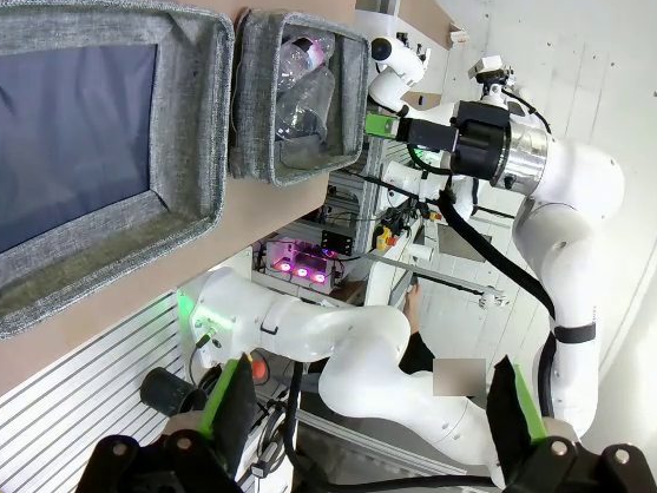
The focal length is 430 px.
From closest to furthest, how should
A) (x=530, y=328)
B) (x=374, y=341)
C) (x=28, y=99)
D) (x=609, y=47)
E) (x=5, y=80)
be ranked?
(x=5, y=80), (x=28, y=99), (x=374, y=341), (x=609, y=47), (x=530, y=328)

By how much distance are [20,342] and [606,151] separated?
3.354 meters

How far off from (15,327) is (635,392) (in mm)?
3508

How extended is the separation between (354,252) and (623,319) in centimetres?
259.7

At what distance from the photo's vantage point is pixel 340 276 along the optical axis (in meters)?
2.390

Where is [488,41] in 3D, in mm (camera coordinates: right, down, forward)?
(1139, -1498, 2718)

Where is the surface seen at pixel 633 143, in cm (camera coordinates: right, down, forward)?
(220.9, -78.4, 250.6)

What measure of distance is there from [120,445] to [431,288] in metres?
3.550

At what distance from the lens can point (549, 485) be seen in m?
0.077

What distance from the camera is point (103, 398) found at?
0.618m

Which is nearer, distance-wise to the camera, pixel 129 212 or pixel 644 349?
pixel 129 212

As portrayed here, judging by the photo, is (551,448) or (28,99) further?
(28,99)

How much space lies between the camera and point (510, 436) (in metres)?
0.107

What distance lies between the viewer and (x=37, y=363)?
13.43 inches

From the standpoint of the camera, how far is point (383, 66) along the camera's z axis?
3.756ft

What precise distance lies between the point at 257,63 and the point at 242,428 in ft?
1.462

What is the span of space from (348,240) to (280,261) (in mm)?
805

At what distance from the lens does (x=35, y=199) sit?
0.304 meters

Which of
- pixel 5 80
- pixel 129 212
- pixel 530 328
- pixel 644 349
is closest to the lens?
pixel 5 80

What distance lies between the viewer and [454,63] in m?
2.877

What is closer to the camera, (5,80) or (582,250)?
(5,80)

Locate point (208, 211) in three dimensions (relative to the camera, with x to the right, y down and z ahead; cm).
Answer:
(-12.8, -3.8, 44.5)

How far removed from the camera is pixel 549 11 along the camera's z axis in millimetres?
2449
